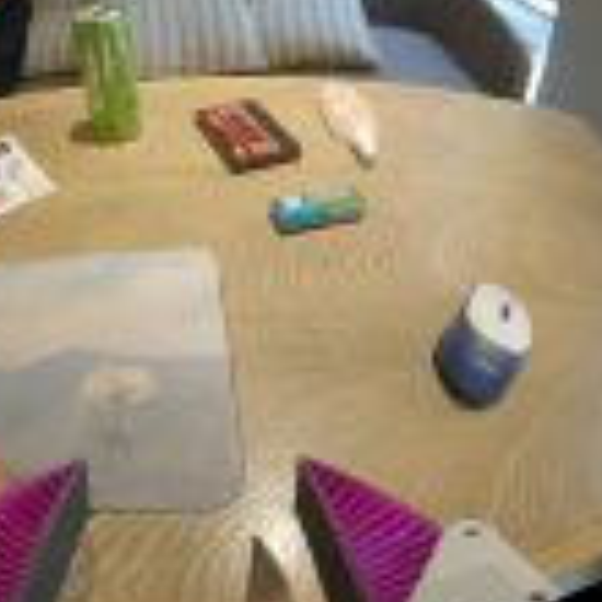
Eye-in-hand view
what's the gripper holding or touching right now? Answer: nothing, as far as i can see
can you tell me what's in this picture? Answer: a gripper with purple-lined jaws is over a wooden table with a green can, a black and orange cassette-like item, a white and orange bottle, a small blue and green pack, a blue and white cylindrical object and a grey-blue mat, with a cushioned sofa behind.
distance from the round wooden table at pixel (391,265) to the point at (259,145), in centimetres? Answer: 18.9 cm
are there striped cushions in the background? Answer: yes, there are striped cushions on the seat behind the table.
